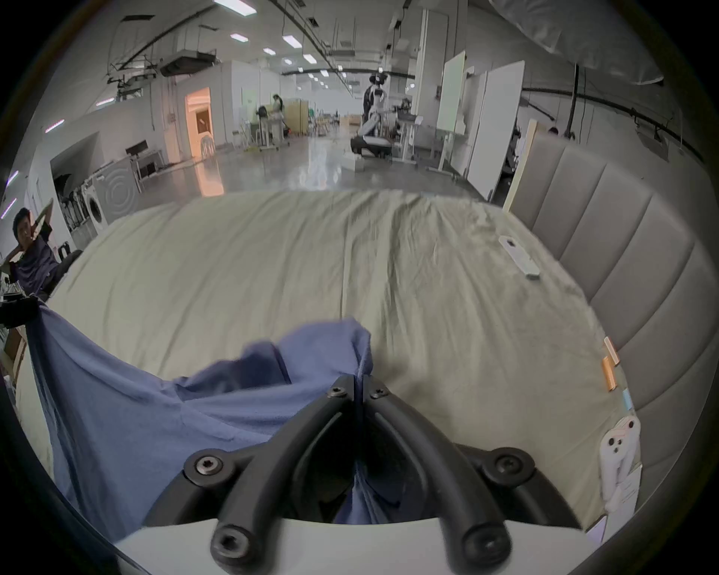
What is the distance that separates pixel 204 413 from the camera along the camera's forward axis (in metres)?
0.156

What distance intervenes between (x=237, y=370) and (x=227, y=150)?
683.3cm

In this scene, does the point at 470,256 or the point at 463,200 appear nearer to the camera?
the point at 470,256

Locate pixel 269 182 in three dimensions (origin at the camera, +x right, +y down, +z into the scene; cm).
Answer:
(-112.6, -131.7, 228.5)

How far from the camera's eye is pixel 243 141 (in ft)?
14.735

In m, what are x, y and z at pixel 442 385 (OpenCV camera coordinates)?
(0.098, 0.115, 0.223)

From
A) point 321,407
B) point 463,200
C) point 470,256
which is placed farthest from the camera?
point 463,200

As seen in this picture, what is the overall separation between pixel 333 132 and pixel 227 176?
3843mm

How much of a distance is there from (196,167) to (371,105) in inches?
161.26

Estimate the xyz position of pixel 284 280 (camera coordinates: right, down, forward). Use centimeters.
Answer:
(-12.1, -1.1, 32.7)

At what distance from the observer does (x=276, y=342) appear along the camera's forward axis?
250 mm

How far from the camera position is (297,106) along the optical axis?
4482 mm

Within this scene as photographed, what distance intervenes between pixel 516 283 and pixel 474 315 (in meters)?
0.164

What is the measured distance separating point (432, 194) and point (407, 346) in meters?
2.284

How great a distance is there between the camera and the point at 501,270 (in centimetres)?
38.6

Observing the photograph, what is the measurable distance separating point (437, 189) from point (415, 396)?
8.355ft

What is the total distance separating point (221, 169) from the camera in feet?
10.104

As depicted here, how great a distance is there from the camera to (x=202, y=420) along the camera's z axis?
0.152 metres

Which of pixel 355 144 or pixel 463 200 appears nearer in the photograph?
pixel 463 200

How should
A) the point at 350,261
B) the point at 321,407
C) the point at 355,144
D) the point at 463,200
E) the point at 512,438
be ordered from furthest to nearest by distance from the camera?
the point at 355,144
the point at 463,200
the point at 350,261
the point at 512,438
the point at 321,407

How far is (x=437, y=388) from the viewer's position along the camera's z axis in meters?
0.221

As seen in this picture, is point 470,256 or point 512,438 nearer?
point 512,438

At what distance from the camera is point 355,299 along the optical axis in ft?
1.012
